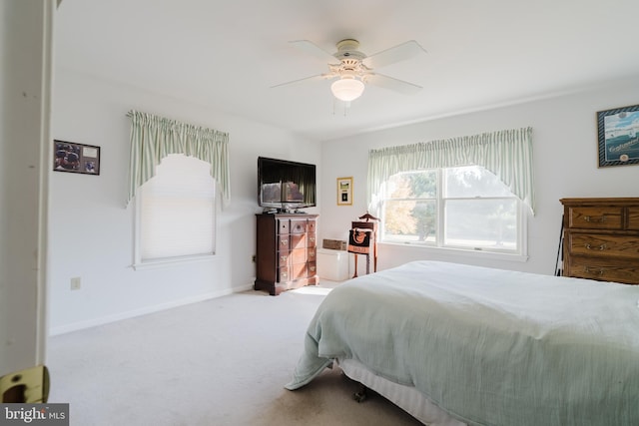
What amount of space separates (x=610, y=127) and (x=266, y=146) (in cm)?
419

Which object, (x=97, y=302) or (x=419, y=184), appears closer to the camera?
(x=97, y=302)

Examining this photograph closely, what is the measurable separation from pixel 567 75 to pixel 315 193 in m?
3.41

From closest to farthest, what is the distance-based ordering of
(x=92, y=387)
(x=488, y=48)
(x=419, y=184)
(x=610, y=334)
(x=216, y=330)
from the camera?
(x=610, y=334) < (x=92, y=387) < (x=488, y=48) < (x=216, y=330) < (x=419, y=184)

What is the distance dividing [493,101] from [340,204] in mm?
2757

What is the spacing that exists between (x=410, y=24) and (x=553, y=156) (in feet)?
8.24

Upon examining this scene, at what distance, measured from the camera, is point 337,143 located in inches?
216

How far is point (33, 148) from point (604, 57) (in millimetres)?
3798

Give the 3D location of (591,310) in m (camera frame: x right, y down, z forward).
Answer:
(1.42, 0.51, 1.56)

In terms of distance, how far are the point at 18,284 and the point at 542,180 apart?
4.36m

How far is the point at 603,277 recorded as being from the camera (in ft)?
8.92

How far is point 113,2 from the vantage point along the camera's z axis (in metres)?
1.94

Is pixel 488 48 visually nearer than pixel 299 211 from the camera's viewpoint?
Yes

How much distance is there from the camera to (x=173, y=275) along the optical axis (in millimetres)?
3688

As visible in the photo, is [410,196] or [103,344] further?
[410,196]

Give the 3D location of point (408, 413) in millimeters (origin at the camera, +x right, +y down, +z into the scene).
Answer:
(518, 1164, 1738)

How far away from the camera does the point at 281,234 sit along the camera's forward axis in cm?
432

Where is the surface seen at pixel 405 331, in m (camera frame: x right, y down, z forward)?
(0.47, 0.64, 1.62)

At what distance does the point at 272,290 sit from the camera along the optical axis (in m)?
4.22

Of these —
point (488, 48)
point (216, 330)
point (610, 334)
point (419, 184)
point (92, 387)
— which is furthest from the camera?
point (419, 184)

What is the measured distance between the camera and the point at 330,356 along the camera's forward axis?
6.21 ft

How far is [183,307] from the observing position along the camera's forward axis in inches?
144

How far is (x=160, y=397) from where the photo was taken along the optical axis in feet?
6.41
